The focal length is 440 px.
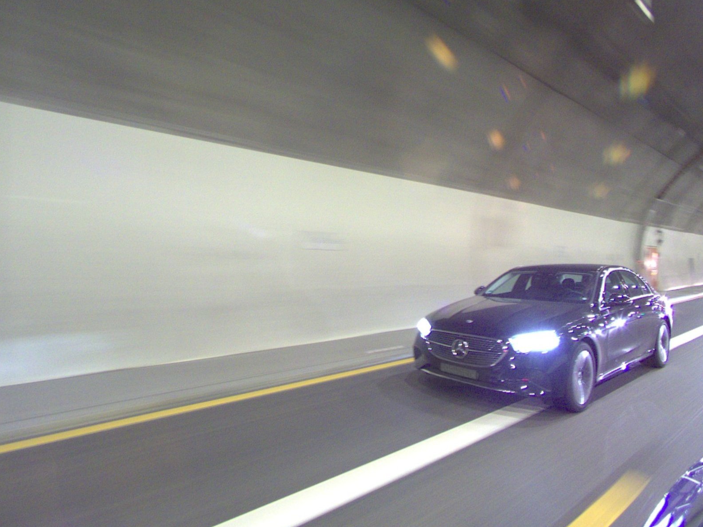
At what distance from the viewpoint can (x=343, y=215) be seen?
8.14 meters

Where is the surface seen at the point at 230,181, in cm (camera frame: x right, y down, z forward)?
(-183, -119, 658)

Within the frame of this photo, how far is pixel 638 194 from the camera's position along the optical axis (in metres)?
17.6

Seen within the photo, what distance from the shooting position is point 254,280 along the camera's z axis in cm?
684

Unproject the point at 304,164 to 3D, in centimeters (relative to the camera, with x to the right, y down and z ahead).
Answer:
(-78, -159, 735)

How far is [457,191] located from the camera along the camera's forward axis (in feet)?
33.6

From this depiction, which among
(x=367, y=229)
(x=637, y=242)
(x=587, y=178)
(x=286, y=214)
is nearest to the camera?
(x=286, y=214)

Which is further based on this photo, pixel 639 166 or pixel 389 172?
pixel 639 166

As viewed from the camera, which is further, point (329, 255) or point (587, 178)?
point (587, 178)

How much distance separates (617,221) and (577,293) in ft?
43.6

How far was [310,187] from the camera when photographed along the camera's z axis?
24.7 ft

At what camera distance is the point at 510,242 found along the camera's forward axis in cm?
1228

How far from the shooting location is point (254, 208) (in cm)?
690

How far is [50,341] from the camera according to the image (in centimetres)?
493

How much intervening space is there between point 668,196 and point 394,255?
17.2m

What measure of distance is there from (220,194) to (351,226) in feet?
8.75

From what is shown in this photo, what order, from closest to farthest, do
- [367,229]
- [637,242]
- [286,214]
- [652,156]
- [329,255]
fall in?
[286,214], [329,255], [367,229], [652,156], [637,242]

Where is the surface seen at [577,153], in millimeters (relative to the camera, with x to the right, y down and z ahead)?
(6500, -3052, 12799)

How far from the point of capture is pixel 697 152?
1782 cm

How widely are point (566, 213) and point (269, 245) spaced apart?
35.7 ft

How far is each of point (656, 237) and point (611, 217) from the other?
6.13m

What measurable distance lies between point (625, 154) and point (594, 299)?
38.2 ft

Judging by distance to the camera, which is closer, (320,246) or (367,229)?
(320,246)
